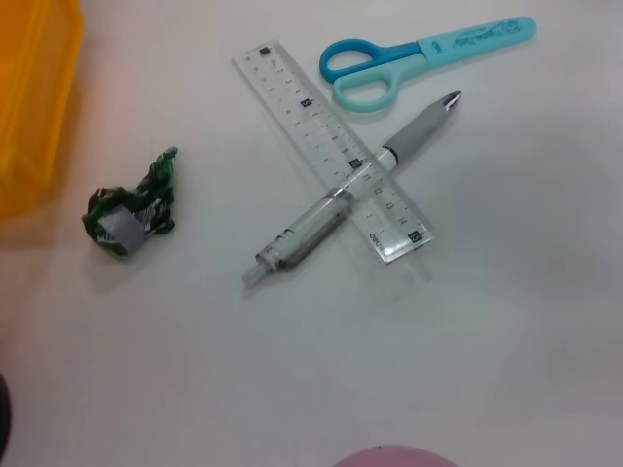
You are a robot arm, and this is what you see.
how far away is point [494, 364] from point [493, 312]
Use centimeters.
Answer:
about 2.3 cm
Estimate the distance between the camera and point [71, 439]. Use centimeters.
Answer:
about 23.7 cm
Where along the depth axis is point [493, 312], counting from the camera, in centimeters?
Answer:
about 25.5 cm
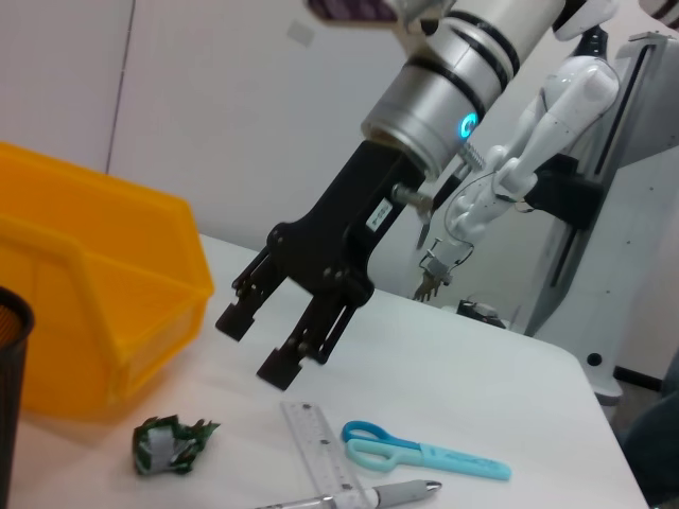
how far away is point [659, 293] from point [352, 321]
Use centimeters.
Answer:
about 243.8 cm
Estimate the distance between the camera and point [553, 409]. Use centimeters.
Answer:
about 58.8 cm
Where along the depth axis is point [352, 321], counting from the camera, in centimeters?
Answer:
about 65.3 cm
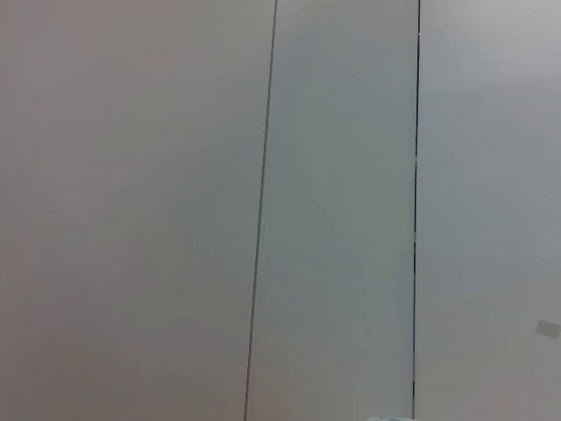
how far away is point [58, 299] from point [49, 86]
Use centimeters.
Answer:
about 16.2 cm
Estimate the distance between the camera and point [527, 310]. Use centimeters.
Answer:
about 77.9 cm
Where along the depth axis is point [49, 86], counting from the camera, in centimeters?
Answer:
about 41.0 cm
